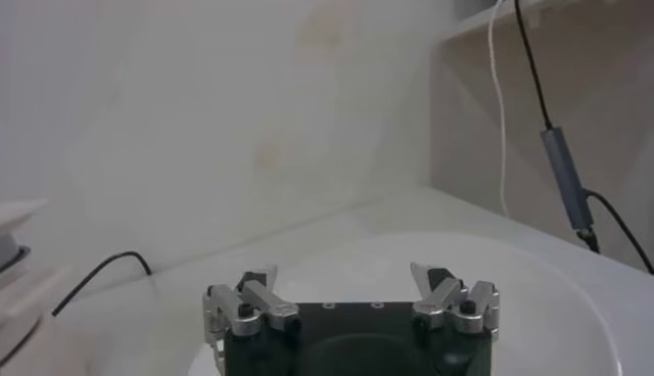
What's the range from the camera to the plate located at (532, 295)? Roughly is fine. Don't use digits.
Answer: two hundred sixty-six millimetres
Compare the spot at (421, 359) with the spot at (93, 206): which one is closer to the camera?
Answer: the spot at (421, 359)
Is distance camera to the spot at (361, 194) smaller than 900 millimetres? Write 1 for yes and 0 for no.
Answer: 1
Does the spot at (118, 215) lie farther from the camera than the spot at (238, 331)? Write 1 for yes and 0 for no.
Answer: 1
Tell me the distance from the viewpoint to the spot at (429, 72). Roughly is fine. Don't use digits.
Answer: six hundred seventeen millimetres
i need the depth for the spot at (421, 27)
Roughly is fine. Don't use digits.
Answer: five hundred ninety-seven millimetres
